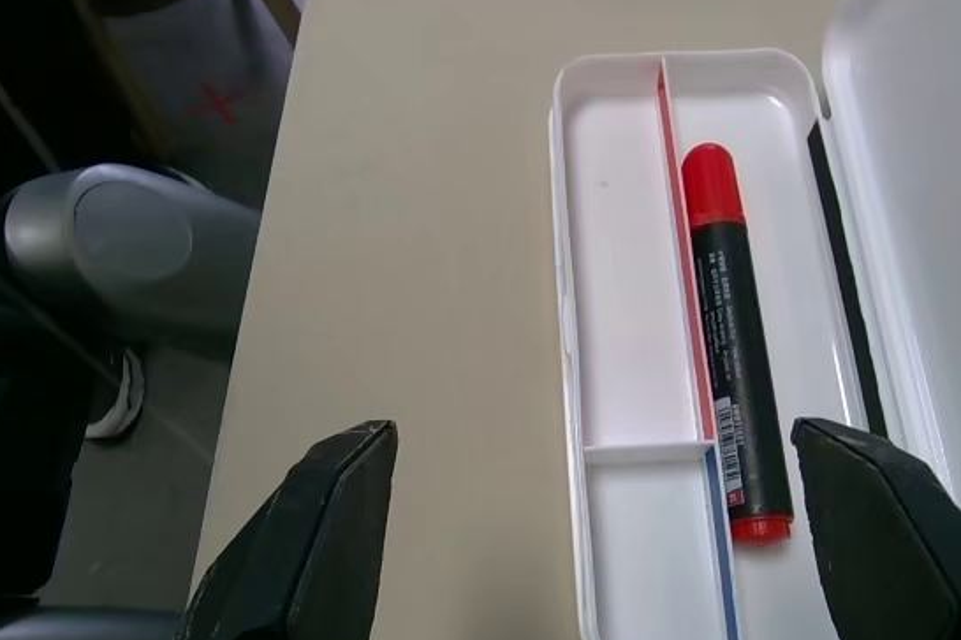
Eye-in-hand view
the red marker at pixel column 733, row 341 how wide
Use centimetres.
1.7 cm
Estimate depth: the red marker at pixel column 733, row 341. Use centimetres.
19.2 cm
